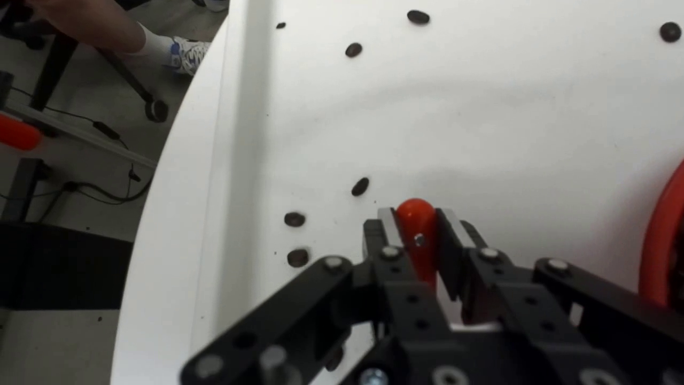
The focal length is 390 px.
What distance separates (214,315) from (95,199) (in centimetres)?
107.4

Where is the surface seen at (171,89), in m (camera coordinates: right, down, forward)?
(-0.488, -0.297, 1.129)

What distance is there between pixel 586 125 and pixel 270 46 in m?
0.181

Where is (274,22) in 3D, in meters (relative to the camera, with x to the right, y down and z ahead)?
(-0.042, -0.107, 0.248)

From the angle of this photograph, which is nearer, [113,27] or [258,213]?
[258,213]

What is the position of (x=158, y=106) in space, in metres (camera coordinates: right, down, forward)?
(-0.510, -0.240, 1.101)

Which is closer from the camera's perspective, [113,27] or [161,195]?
[161,195]

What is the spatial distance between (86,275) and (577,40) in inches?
18.72

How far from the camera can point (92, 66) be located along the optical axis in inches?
47.31

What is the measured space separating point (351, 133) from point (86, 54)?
1.341 metres

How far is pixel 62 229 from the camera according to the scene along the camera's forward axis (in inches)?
15.69

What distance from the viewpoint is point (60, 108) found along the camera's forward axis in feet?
3.882

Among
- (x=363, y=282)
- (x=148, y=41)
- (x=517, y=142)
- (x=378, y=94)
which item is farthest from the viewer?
(x=148, y=41)

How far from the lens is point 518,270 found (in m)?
0.122

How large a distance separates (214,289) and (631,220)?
19.2 cm

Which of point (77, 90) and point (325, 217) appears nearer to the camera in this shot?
point (325, 217)

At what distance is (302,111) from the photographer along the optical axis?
0.740ft

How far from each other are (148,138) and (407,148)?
1.061m

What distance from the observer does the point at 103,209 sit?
3.453 feet

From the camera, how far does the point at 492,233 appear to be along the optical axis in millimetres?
186

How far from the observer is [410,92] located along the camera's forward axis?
0.705ft

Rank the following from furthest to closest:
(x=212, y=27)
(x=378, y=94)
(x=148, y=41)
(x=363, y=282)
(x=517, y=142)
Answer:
(x=212, y=27)
(x=148, y=41)
(x=378, y=94)
(x=517, y=142)
(x=363, y=282)

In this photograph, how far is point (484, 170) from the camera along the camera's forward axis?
0.640 ft
